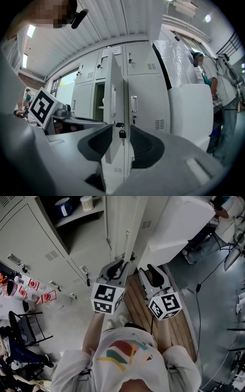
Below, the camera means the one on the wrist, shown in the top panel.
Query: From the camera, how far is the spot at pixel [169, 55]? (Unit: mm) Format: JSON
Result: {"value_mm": 414}
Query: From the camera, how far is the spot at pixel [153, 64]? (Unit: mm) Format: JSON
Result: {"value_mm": 409}
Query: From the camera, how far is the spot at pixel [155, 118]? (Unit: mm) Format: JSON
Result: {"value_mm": 330}
